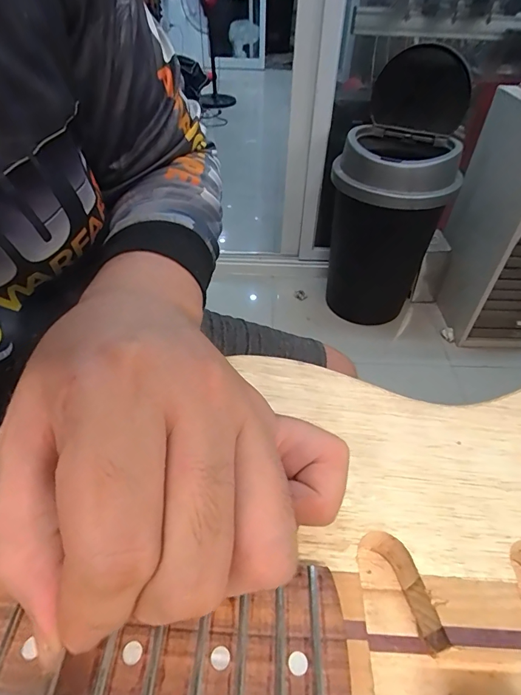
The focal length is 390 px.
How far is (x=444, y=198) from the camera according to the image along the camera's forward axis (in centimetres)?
115.1

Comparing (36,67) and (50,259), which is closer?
(36,67)

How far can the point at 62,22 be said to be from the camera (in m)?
0.20

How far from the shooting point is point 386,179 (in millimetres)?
1059

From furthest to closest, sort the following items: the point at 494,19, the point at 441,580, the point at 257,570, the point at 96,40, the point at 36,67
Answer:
the point at 494,19 > the point at 96,40 > the point at 36,67 > the point at 441,580 > the point at 257,570

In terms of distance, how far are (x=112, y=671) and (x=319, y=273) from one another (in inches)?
60.72

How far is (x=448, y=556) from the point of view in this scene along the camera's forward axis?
155 millimetres

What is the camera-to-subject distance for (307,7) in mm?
1057

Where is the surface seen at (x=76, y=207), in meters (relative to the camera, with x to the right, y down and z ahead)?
(-0.115, -0.088, 0.246)

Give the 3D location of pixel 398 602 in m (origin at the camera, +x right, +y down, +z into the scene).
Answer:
(0.056, 0.104, 0.160)

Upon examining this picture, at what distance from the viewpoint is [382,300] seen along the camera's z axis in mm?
1335

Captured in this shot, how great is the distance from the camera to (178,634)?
4.93 inches

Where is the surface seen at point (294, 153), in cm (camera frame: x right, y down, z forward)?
(11.9, -68.5, 138.9)

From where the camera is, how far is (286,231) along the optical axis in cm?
164.5

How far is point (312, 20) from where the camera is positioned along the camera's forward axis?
1071 millimetres

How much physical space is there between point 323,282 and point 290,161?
1.526 ft

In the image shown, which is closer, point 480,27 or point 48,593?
point 48,593

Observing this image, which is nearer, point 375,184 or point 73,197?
point 73,197

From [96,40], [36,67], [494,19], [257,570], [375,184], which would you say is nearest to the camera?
[257,570]

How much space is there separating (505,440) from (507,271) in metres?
1.24

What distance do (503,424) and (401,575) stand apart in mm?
95

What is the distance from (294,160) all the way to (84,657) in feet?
4.89

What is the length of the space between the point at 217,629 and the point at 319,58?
1.38 meters
